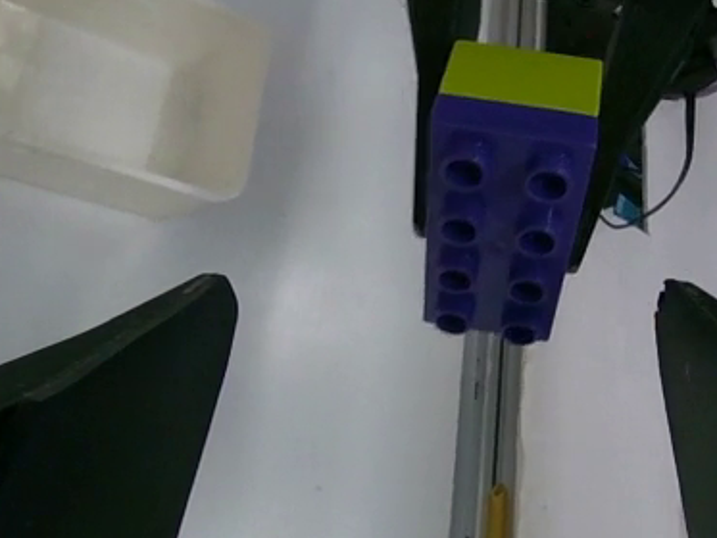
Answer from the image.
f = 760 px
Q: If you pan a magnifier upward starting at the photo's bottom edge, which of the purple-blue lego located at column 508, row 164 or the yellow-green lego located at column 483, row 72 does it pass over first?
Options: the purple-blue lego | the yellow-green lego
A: the purple-blue lego
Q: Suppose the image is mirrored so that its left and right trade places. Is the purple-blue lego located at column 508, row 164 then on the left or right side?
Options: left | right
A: left
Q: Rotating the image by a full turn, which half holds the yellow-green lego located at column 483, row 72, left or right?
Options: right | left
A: right
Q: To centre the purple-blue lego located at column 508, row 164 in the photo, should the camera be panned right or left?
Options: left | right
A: right
